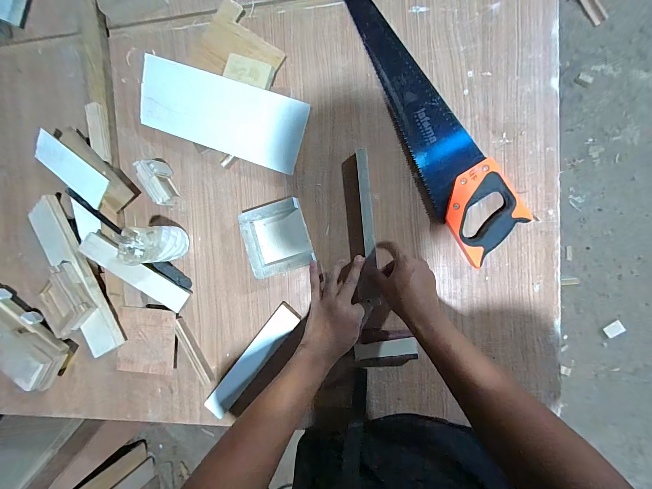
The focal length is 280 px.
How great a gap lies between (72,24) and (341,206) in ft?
2.109

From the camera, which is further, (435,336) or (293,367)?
(293,367)

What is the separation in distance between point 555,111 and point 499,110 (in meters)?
0.083

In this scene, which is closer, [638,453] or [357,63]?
[357,63]

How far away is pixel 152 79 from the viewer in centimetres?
49.8

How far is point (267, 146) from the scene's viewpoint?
0.494 meters

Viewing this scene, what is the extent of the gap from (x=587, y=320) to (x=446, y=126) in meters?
1.216

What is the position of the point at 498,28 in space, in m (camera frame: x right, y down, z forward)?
(0.283, -0.356, 0.460)

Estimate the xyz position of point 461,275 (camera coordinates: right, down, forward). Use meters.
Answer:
(0.235, 0.054, 0.486)

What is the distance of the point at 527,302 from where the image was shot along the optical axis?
0.470m

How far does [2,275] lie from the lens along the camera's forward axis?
608 mm

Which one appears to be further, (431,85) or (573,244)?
(573,244)

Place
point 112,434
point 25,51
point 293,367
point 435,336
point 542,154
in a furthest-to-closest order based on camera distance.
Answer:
1. point 112,434
2. point 25,51
3. point 542,154
4. point 293,367
5. point 435,336

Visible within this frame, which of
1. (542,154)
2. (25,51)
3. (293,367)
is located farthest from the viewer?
(25,51)

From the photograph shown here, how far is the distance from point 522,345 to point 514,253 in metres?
0.157

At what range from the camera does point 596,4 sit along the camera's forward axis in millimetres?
1122

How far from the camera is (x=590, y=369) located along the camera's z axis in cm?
115.7

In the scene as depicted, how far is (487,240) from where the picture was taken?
1.499 ft

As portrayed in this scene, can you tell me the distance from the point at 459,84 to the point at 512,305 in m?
0.383

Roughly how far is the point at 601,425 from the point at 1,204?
2.061m

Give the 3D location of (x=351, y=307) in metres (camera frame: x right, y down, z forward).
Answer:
(0.039, 0.097, 0.428)

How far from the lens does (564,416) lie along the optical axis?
1.188 meters

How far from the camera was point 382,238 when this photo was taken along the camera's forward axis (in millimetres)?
499
